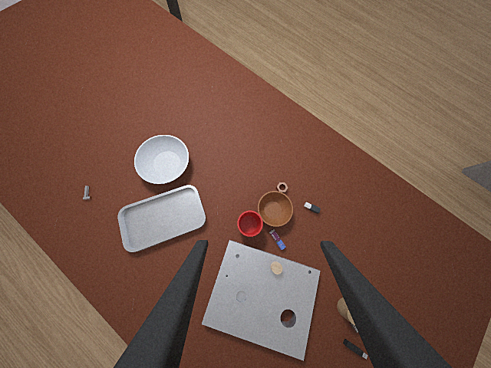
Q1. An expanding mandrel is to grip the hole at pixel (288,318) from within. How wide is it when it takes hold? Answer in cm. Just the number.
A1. 3.4

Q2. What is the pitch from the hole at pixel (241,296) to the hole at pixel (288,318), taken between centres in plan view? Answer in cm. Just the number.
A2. 10.7

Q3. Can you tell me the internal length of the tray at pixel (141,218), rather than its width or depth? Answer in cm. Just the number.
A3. 17.9

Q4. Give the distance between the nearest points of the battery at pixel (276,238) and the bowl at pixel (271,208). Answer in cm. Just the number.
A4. 1.2

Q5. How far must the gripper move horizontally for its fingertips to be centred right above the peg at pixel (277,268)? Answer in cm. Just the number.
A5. 9.9

